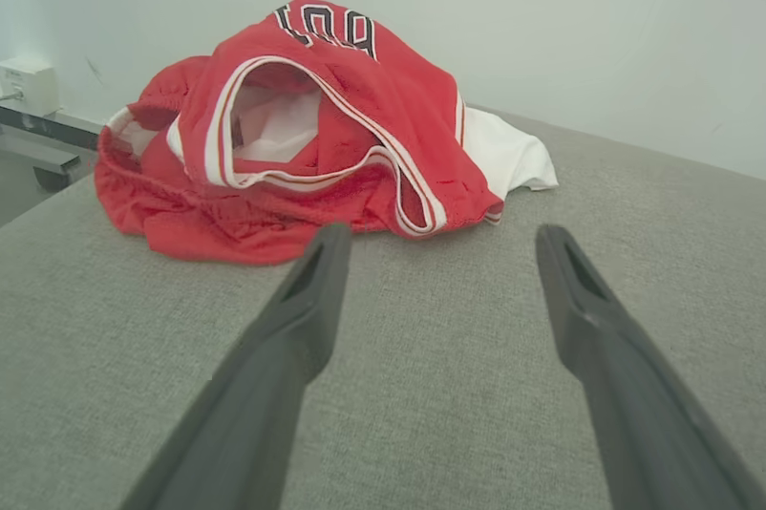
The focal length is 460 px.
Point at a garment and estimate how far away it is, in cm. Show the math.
Pixel: (300, 131)
Edge pixels: (99, 163), (462, 100)
Apparent size = sqrt((462 - 99)^2 + (163 - 100)^2) = 368 px
Real size: about 24.9 cm
Depth = focal length * real size / apparent size = 460 * 24.9 / 368 = 31.1 cm
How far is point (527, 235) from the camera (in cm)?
31.5
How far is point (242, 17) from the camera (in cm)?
75.0
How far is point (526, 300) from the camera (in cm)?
27.0
